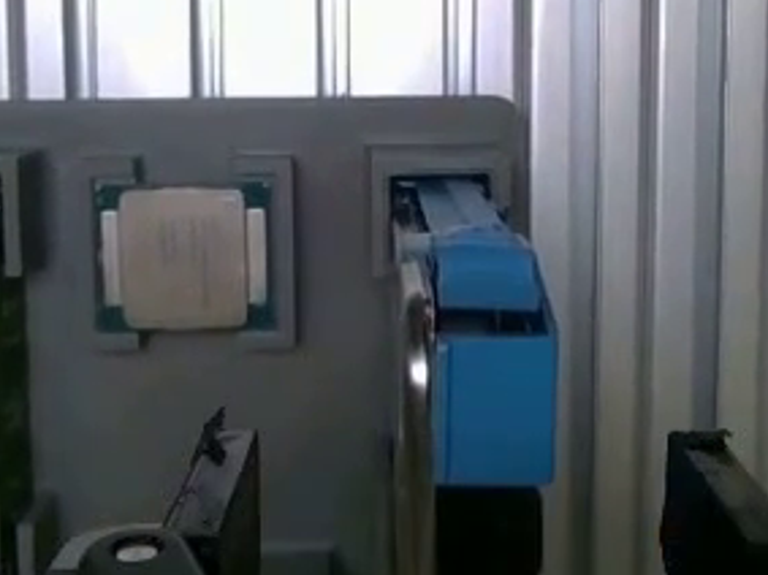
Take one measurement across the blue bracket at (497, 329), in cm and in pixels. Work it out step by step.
Physical size ~ 2.1 cm
Endpoints: (437, 339), (555, 320)
Size in the image = sqrt((555 - 437)**2 + (339 - 320)**2) = 120 px
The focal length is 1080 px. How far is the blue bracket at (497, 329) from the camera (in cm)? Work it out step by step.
Distance from the camera = focal length * physical size / size in the image = 1080 * 2.1 / 120 = 18.9 cm
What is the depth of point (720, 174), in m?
0.342
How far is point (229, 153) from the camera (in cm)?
32.8
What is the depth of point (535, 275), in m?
0.197
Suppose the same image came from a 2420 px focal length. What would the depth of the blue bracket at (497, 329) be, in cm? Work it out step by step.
Distance from the camera = focal length * physical size / size in the image = 2420 * 2.1 / 120 = 42.4 cm
